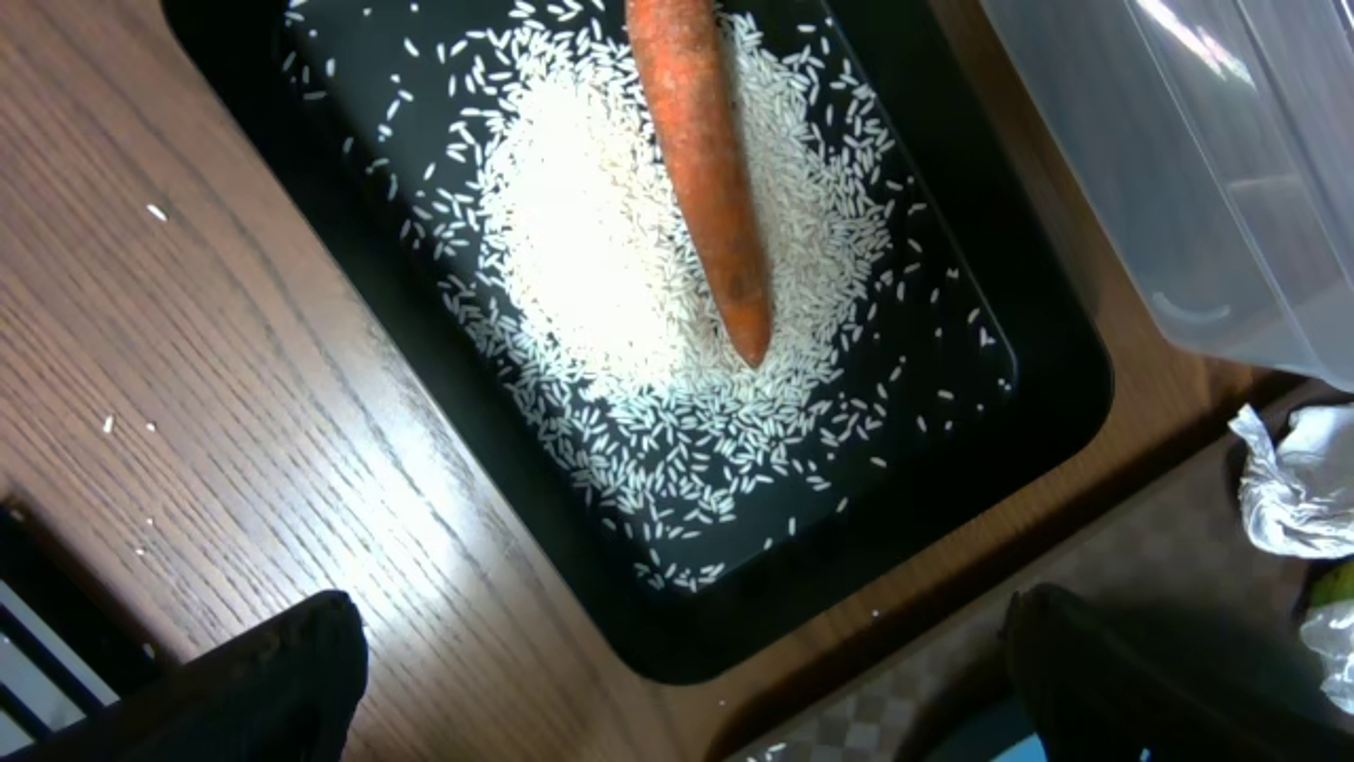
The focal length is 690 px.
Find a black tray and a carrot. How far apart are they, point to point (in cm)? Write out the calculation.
Black tray: pixel (680, 633), depth: about 25.2 cm
Carrot: pixel (673, 34), depth: about 20.4 cm
Offset across the image: about 19.6 cm
Depth offset = 25.2 - 20.4 = 4.8 cm
Total distance = sqrt(offset across the image^2 + depth offset^2) = sqrt(19.6^2 + 4.8^2) = 20.2 cm
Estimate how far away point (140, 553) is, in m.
0.25
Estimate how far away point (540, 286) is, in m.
0.24
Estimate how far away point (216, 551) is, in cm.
25.2
